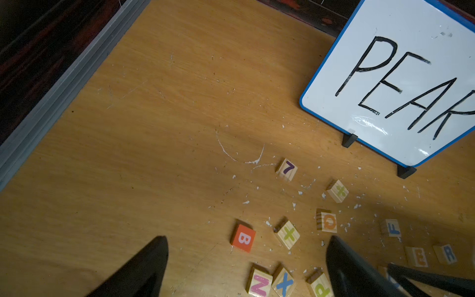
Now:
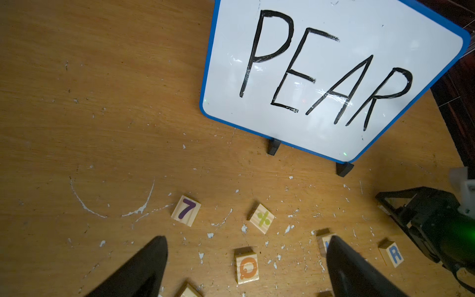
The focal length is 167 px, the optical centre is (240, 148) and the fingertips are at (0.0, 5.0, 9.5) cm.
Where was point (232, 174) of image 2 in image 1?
[315, 154]
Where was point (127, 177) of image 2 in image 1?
[247, 138]
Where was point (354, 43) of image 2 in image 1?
[443, 67]
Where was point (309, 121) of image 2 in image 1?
[386, 124]
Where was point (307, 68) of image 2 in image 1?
[398, 81]
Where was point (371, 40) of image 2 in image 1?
[458, 66]
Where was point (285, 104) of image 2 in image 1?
[370, 107]
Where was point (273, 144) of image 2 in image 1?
[350, 138]
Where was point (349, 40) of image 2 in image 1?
[439, 64]
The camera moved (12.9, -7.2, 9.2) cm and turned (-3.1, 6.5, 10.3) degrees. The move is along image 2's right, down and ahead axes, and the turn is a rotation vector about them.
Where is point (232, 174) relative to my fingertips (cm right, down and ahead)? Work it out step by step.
In image 1: (315, 154)
Lens distortion: small
Without the rotation = (315, 154) rotated by (3.1, -6.5, -10.3) degrees = (293, 134)
Shift in x = 293 − 232 = 61 px
Pixels from centre = 293 − 240 = 53 px
Depth = (focal length × move right − pixels from centre × move ahead) ÷ shift = (167 × 12.9 − 53 × 9.2) ÷ 61 = (2154.3 − 487.6) ÷ 61 = 1666.7 ÷ 61 = 27.3 cm
Right of the camera ≈ -1.3 cm
Down from the camera ≈ 3.9 cm
Offset = (right, down, depth) − fingertips = (-1.3, 3.9, 27.3) − (0.0, 5.0, 9.5) = (-1.3, -1.1, 17.8) cm
If I closed now, would that point be between the fingertips? no
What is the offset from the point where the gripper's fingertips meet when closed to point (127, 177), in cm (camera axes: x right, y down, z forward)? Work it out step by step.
In image 1: (247, 138)
Lens distortion: small
Without the rotation = (247, 138) rotated by (3.1, -6.5, -10.3) degrees = (225, 130)
Shift in x = 225 − 127 = 98 px
Pixels from centre = 225 − 240 = -15 px
Depth = (focal length × move right − pixels from centre × move ahead) ÷ shift = (167 × 12.9 − (-15) × 9.2) ÷ 98 = (2154.3 − (-138)) ÷ 98 = 2292.3 ÷ 98 = 23.4 cm
Right of the camera ≈ -16.0 cm
Down from the camera ≈ 3.8 cm
Offset = (right, down, depth) − fingertips = (-16.0, 3.8, 23.4) − (0.0, 5.0, 9.5) = (-16.0, -1.2, 13.9) cm
If I closed now, would that point be between the fingertips? no
